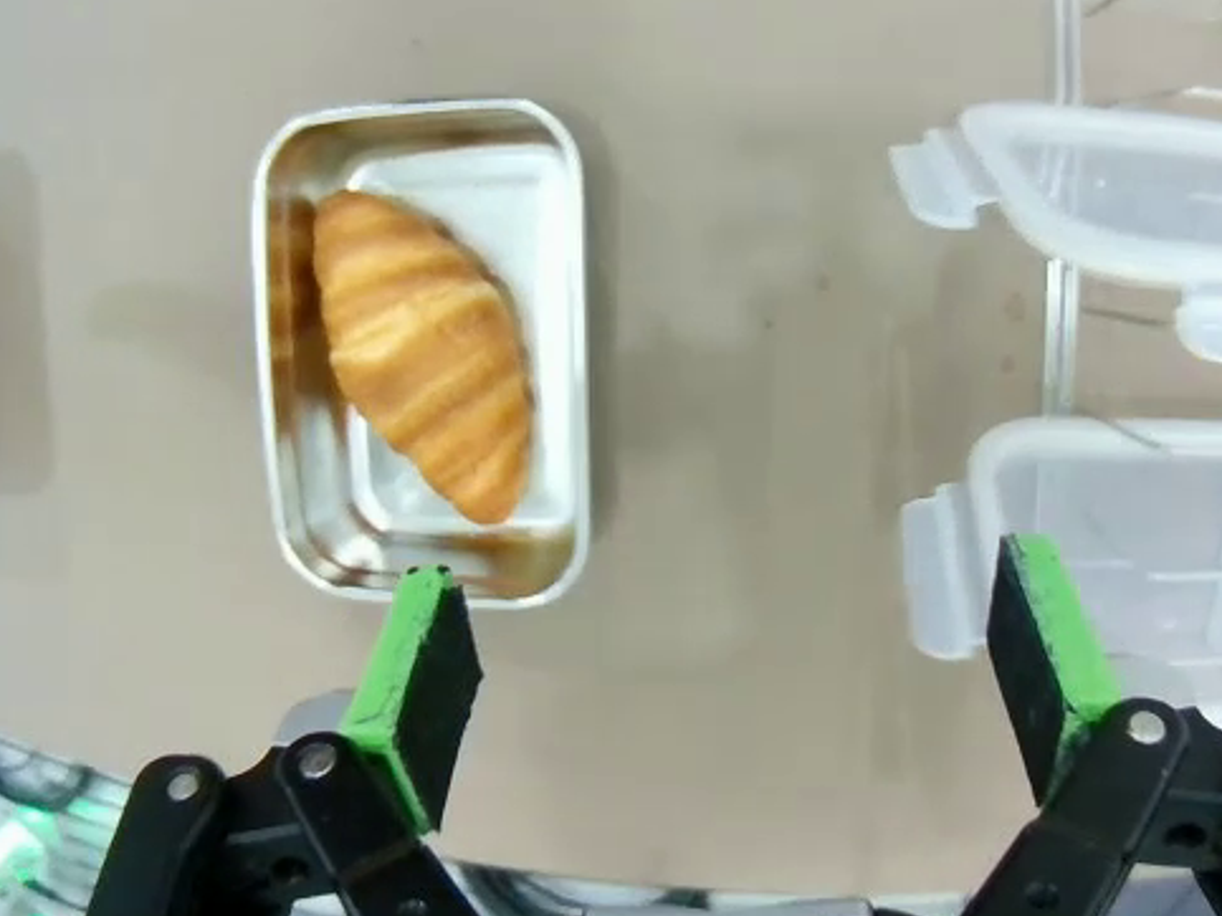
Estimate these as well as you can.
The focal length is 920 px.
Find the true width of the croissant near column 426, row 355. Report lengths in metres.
0.072 metres
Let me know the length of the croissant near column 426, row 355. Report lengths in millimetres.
125 millimetres
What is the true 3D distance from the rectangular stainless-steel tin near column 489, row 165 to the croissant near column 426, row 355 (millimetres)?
85 millimetres
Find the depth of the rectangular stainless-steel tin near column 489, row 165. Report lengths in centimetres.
36.3 centimetres
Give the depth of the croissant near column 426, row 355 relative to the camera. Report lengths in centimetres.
33.2 centimetres
